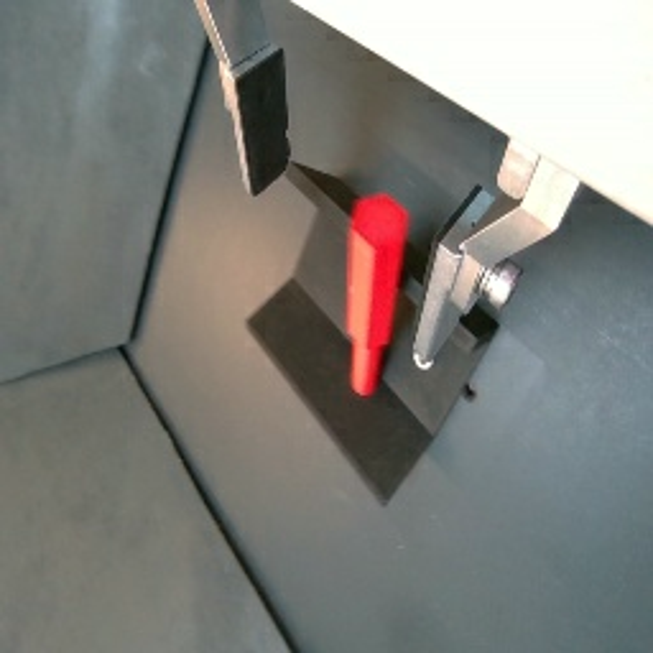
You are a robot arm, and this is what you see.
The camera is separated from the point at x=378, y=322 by 7.1 in.
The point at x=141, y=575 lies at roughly 12.7 in from the camera.
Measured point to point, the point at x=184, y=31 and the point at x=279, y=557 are 12.2 in apart.
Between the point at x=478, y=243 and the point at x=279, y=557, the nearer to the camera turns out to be the point at x=478, y=243.
